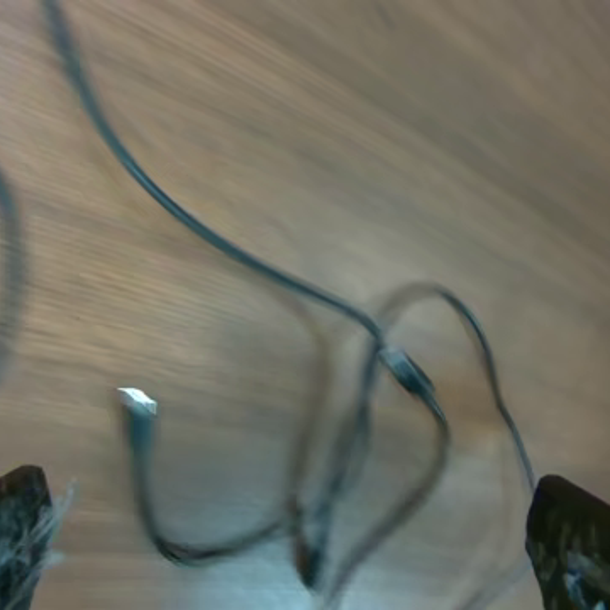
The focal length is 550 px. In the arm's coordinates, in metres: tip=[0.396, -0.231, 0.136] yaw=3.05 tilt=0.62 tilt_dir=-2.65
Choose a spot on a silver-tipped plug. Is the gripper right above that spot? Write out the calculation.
Silver-tipped plug: pixel (136, 399)
Spot straight below the gripper: (106, 347)
Offset right in the picture ≈ 0.011 m
Offset up in the picture ≈ -0.023 m
Picture right, in the arm's axes = (cos(yaw), sin(yaw)) = (cos(3.05), sin(3.05)) = (-0.996, 0.091)
Picture up, in the arm's axes = (-sin(yaw), cos(yaw)) = (-0.091, -0.996)
Move = offset right × picture right + offset up × picture up = 0.011 × (-0.996, 0.091) + (-0.023) × (-0.091, -0.996) = (-0.009, 0.024) m
Goal = tip + move = (0.396, -0.231) + (-0.009, 0.024) = (0.387, -0.207) m
Distance to move = √((-0.009)² + 0.024²) = 0.026 m
Lined up (within 0.02 m)? 0.026 ≥ 0.02, so no
